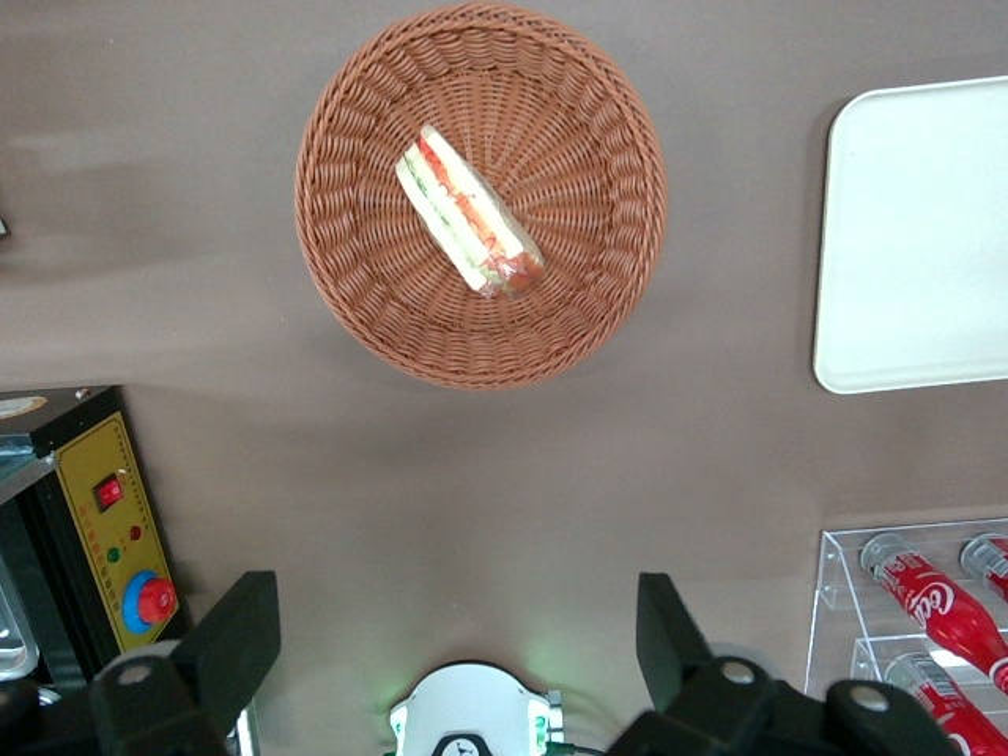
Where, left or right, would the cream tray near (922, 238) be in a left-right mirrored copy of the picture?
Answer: Left.
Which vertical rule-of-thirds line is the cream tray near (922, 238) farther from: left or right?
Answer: Left.
